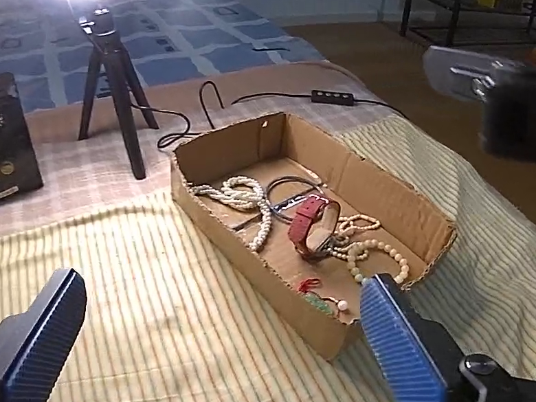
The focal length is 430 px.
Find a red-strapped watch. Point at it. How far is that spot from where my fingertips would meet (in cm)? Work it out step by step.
Where the fingertips would meet: at (217, 275), depth ≈ 13.1 cm
Red-strapped watch: at (306, 228), depth ≈ 36.7 cm
Forward = object depth - fingertip depth = 36.7 - 13.1 = 23.6 cm
Right of the fingertips ≈ 7.9 cm
Down from the fingertips ≈ 2.2 cm
Distance = √(forward² + right² + down²) = √(23.6² + 7.9² + 2.2²) = 25.0 cm
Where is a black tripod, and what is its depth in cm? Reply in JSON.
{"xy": [108, 51], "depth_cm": 46.7}
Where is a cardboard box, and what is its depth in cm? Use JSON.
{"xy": [264, 148], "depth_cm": 51.6}
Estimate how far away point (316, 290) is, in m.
0.36
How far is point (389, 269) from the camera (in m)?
0.38
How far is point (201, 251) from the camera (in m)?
0.41
